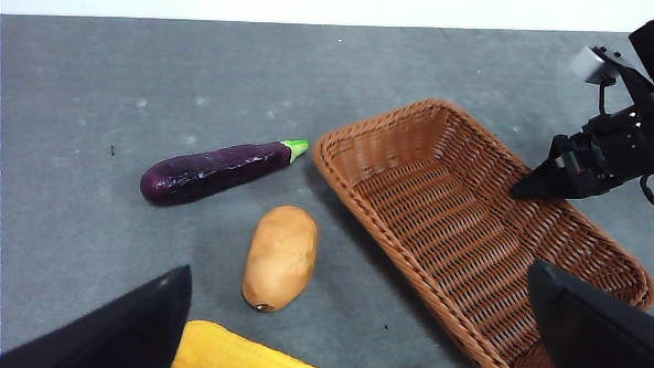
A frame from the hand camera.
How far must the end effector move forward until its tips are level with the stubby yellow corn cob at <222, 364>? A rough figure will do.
16 centimeters

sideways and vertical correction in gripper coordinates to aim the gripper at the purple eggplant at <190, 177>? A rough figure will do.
left: 16 centimeters, down: 9 centimeters

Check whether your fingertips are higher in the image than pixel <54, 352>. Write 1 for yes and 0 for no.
1

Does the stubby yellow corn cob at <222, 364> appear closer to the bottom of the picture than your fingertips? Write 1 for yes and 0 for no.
1

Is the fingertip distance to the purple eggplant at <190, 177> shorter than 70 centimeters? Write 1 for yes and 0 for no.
1

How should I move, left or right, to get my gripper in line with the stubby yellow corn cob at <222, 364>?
left

